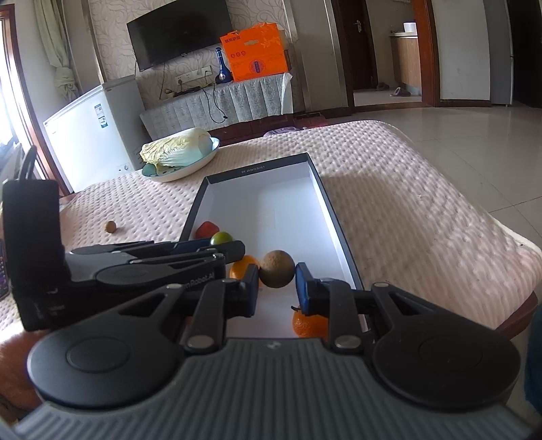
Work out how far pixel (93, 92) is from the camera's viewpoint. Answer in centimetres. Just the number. 135.6
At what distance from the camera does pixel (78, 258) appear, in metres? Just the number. 0.133
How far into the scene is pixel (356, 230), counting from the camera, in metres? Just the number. 0.284
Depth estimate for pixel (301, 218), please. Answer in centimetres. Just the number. 32.0
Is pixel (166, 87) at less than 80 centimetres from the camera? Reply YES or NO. NO
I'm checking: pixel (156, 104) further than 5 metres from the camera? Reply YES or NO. NO
